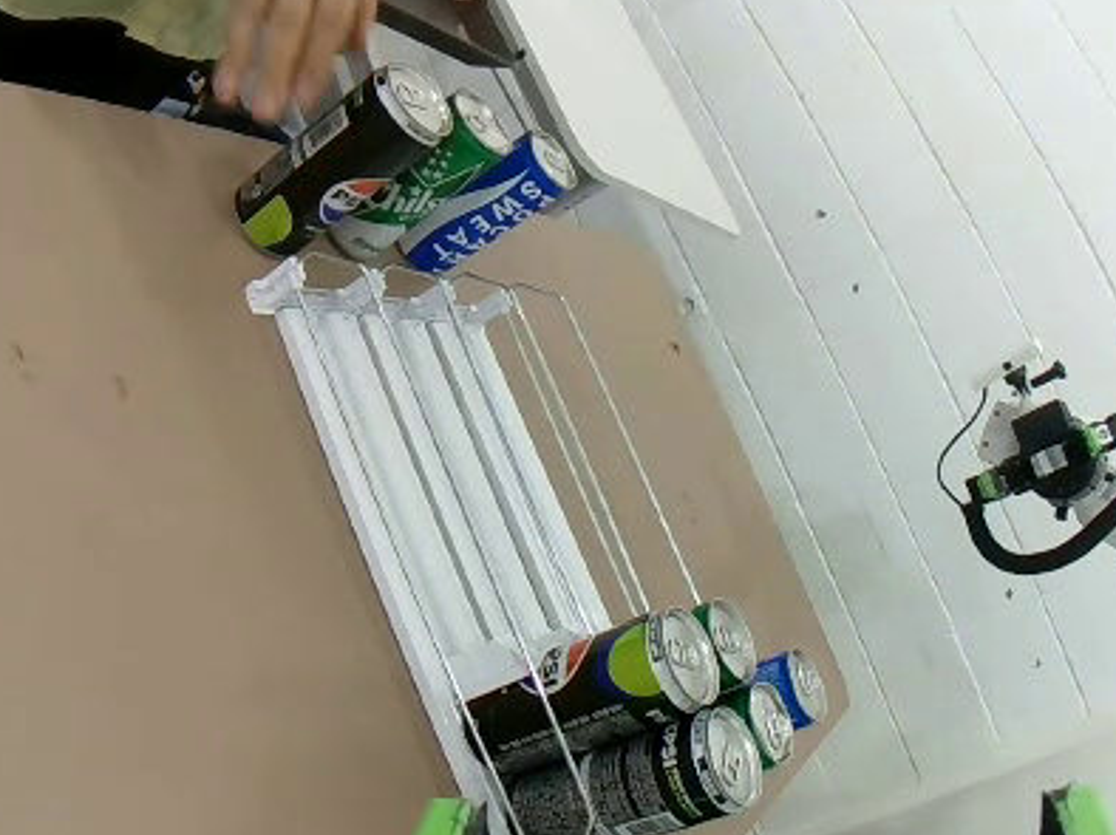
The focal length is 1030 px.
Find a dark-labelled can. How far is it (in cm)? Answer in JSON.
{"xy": [635, 677], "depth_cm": 49.5}
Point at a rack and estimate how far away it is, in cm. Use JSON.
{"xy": [465, 539], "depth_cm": 63.6}
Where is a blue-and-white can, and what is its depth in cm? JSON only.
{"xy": [536, 171], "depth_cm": 66.6}
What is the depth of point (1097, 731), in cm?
178.8
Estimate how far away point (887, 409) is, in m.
1.944
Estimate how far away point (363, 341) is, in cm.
63.4
